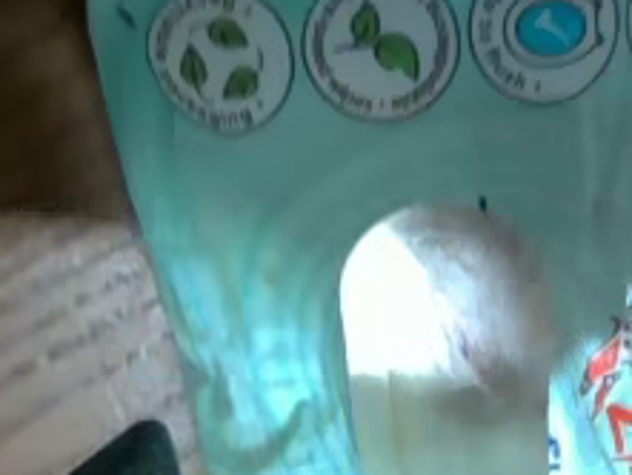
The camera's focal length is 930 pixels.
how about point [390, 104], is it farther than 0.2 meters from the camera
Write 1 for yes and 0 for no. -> 0
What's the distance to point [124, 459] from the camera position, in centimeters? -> 8.9 centimeters
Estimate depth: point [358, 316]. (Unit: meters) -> 0.100 meters
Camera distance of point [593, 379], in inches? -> 4.1 inches
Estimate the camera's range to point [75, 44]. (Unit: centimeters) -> 11.4 centimeters
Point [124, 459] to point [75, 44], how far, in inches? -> 2.0 inches
